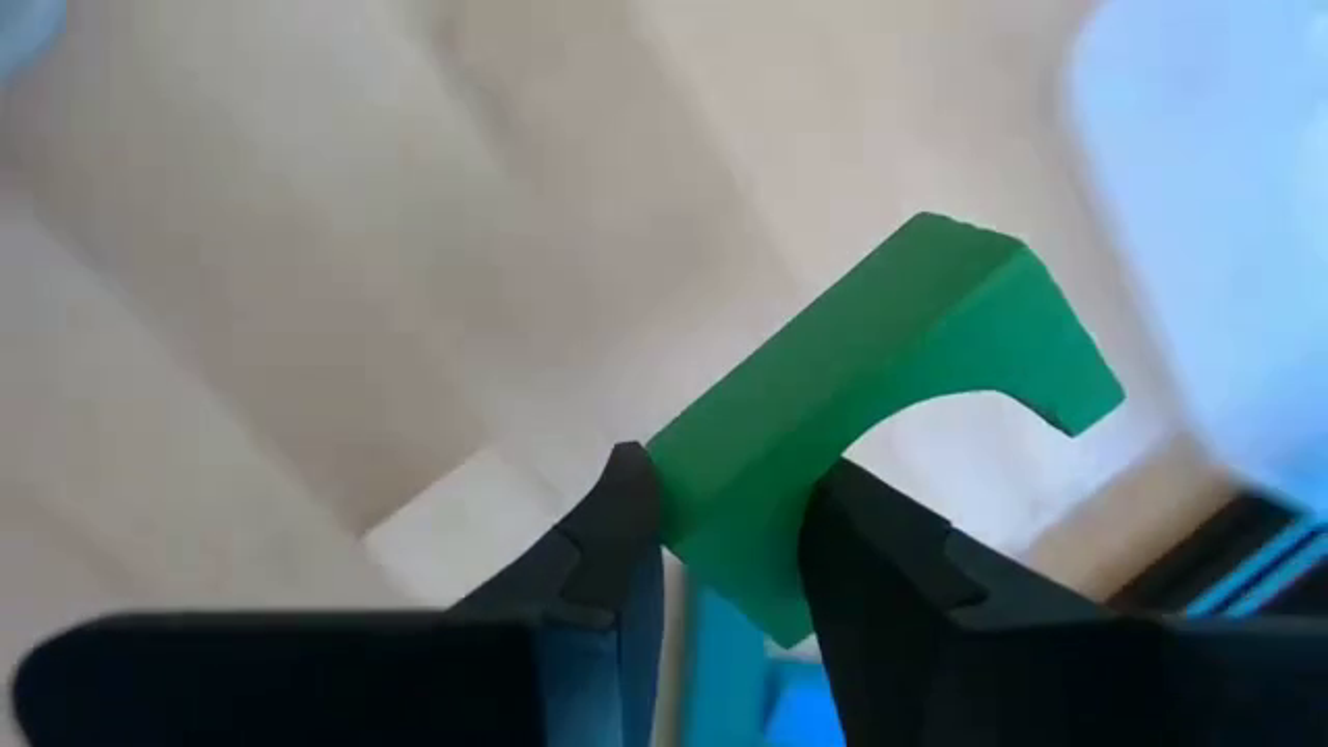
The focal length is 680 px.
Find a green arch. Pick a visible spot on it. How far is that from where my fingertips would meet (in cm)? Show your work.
Where the fingertips would meet: at (734, 489), depth ≈ 10.9 cm
Green arch: at (882, 416), depth ≈ 8.8 cm
Ahead = object depth − fingertip depth = 8.8 − 10.9 = -2.1 cm
Right of the fingertips ≈ 1.7 cm
Down from the fingertips ≈ -1.3 cm
Distance = √(ahead² + right² + down²) = √((-2.1)² + 1.7² + (-1.3)²) = 3.0 cm
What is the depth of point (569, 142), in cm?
17.2
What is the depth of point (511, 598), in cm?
6.1
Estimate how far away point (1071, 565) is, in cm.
24.0
